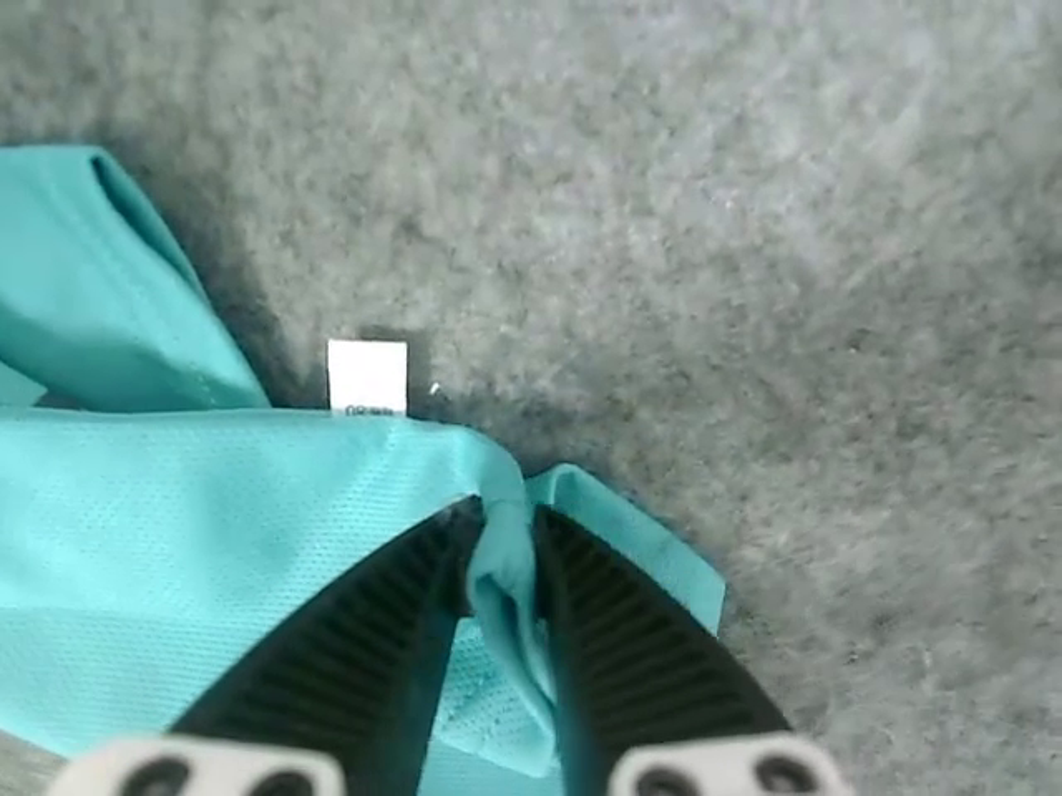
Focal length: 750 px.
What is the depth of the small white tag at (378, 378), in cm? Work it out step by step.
Physical size ≈ 1.4 cm
Opposite edges: (327, 378), (407, 378)
Apparent size = 407 - 327 = 80 px
Distance from the camera = focal length * physical size / apparent size = 750 * 1.4 / 80 = 13.1 cm
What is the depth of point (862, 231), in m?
0.122
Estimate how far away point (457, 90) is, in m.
0.115
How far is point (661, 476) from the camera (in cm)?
14.8
